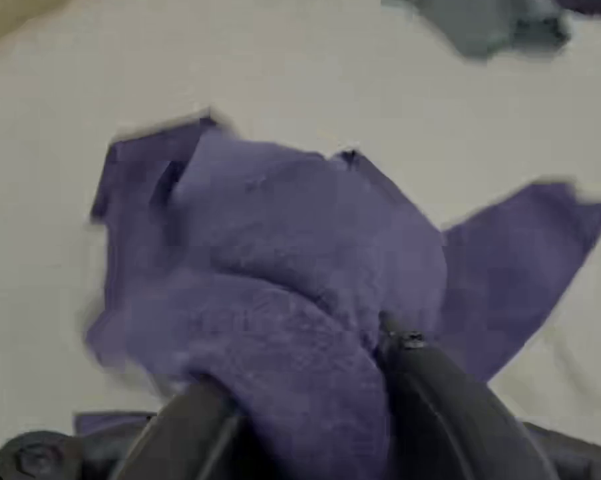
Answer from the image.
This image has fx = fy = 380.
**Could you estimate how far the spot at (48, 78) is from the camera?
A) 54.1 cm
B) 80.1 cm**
A

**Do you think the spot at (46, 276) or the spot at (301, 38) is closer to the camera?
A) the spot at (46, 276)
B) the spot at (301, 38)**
A

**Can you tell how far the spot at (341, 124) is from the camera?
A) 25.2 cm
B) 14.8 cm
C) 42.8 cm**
C

